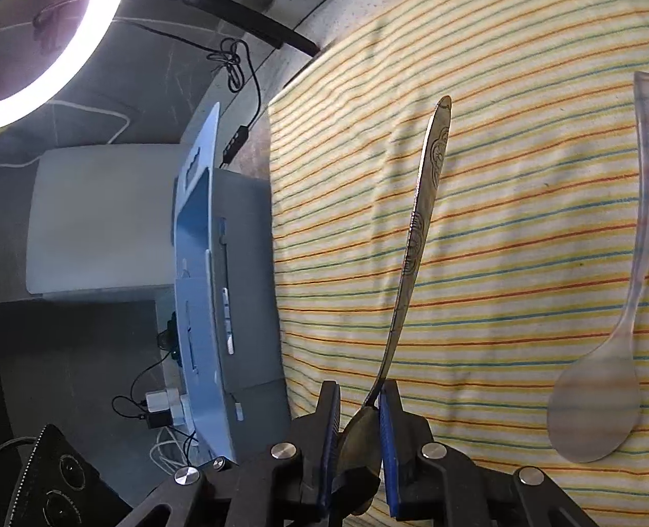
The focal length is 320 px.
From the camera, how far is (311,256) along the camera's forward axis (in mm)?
211

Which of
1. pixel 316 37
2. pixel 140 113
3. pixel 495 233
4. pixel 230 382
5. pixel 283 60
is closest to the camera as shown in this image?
pixel 495 233

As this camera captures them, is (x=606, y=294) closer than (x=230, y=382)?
Yes

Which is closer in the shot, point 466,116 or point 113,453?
point 466,116

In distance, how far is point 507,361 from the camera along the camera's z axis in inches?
4.19

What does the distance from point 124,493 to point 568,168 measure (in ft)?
3.330

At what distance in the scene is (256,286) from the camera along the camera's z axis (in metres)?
0.250

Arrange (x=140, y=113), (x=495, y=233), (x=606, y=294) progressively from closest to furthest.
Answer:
(x=606, y=294)
(x=495, y=233)
(x=140, y=113)

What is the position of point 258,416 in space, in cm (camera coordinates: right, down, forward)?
(-5.6, 12.0, 23.0)

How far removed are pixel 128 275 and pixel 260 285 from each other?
0.393 meters

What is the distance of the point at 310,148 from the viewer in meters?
0.215

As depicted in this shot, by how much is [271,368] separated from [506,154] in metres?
0.223

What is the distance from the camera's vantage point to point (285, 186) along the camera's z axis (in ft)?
0.780

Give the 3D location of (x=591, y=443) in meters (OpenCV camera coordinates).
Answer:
(0.097, 0.063, 0.071)

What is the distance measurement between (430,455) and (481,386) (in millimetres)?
59

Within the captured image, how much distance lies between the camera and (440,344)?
5.24 inches

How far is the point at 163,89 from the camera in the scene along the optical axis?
41.2cm

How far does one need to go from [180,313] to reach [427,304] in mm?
317

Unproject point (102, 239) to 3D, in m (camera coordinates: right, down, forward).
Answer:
(-0.405, -0.059, 0.477)

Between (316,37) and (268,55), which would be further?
(268,55)

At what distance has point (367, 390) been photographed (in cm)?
16.5

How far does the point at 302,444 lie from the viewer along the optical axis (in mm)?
82
